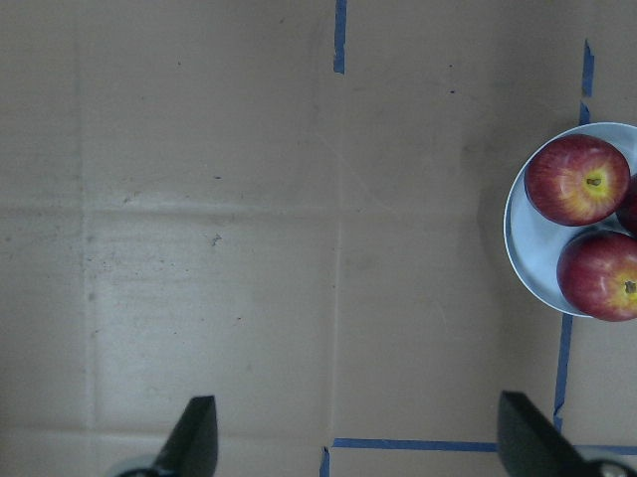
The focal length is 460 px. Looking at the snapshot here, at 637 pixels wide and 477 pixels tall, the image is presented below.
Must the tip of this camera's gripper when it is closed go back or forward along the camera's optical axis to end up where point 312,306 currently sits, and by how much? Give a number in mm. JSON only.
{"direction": "forward", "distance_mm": 301}

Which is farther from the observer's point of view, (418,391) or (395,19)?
(418,391)

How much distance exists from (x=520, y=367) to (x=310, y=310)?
221 millimetres

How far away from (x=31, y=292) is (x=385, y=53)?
422 millimetres

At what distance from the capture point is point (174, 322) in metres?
0.463

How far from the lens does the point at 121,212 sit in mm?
451

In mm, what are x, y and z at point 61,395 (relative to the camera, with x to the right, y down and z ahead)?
(-271, 165, 471)

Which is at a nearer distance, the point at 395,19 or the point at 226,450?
the point at 395,19

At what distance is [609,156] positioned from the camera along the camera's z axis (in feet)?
1.239

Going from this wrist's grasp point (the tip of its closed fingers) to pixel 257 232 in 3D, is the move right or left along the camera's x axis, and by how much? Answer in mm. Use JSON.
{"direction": "left", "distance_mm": 77}

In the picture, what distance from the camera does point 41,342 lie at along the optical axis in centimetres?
46.5

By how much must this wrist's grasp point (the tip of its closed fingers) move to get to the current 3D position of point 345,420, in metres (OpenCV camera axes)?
(0.011, 0.131, 0.313)

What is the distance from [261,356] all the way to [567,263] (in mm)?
306

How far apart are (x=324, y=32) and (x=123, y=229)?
0.893 ft

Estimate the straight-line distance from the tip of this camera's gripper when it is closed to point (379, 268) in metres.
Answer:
0.301

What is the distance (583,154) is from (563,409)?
0.265m

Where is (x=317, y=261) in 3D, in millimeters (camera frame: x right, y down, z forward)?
(-8, 26, 456)

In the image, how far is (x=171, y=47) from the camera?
435mm

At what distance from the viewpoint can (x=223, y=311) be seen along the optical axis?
461 millimetres

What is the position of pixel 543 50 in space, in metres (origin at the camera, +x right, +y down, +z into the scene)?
(0.208, -0.176, 0.434)

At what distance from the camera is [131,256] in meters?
0.456

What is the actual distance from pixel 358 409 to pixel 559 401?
0.676 ft

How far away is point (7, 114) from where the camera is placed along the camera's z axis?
0.442m

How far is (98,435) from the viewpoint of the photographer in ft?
1.561

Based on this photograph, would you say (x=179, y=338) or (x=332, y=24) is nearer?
(x=332, y=24)
